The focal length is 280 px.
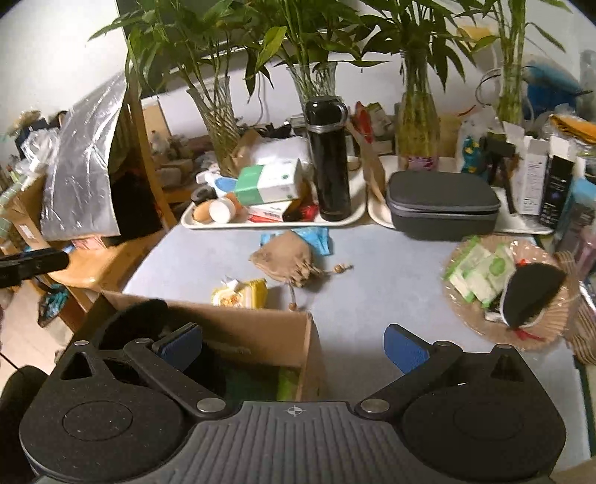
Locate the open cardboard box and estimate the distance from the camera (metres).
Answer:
(261, 335), 0.235 metres

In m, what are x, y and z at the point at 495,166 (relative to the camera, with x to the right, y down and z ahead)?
(0.439, -0.203, 0.471)

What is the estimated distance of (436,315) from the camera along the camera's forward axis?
0.354m

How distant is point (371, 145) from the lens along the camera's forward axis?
83.1 cm

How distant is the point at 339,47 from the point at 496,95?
0.759 m

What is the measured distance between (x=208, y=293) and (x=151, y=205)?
1.700ft

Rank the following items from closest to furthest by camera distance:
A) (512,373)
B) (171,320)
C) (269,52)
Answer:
(512,373), (171,320), (269,52)

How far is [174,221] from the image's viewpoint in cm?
94.8

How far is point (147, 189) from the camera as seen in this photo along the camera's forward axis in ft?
2.661

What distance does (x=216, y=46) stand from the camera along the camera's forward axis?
0.458 m

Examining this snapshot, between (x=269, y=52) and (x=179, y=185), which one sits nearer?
(x=269, y=52)

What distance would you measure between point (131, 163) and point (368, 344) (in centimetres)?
85.8

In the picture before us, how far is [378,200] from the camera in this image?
21.71 inches

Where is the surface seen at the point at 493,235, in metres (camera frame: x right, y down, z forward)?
(0.347, -0.042, 0.398)

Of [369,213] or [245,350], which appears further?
[369,213]

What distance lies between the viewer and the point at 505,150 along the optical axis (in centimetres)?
39.6

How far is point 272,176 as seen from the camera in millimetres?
541

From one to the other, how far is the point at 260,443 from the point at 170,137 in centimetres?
134.9
